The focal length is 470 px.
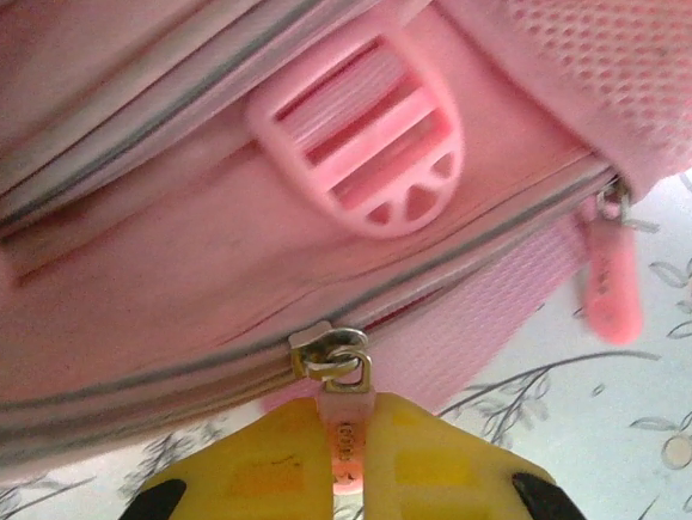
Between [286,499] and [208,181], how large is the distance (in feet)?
0.19

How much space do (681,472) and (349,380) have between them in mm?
92

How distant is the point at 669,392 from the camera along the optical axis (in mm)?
118

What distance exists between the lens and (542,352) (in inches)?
4.57

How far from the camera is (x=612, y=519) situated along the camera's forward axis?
0.378 feet

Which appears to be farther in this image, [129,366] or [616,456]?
[616,456]

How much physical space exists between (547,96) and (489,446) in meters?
0.07

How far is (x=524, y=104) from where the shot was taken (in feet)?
0.32

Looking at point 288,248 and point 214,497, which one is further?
point 288,248

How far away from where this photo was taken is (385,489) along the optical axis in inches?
2.40

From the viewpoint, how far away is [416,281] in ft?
0.31

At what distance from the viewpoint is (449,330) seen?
112 mm

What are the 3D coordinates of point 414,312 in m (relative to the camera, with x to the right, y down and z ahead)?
(0.015, 0.012, 0.105)

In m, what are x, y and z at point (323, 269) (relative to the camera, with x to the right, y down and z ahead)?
(-0.004, 0.002, 0.092)

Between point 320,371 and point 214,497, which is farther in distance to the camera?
point 320,371

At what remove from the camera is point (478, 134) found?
0.10 metres

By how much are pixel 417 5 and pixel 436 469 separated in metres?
0.08

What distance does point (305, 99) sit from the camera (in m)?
0.08

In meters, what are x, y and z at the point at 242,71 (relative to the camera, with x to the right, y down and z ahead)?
(-0.018, -0.032, 0.079)

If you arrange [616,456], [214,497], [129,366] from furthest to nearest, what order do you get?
[616,456] → [129,366] → [214,497]

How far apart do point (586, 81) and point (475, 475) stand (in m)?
0.08

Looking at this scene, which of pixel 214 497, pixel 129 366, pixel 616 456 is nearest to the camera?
pixel 214 497
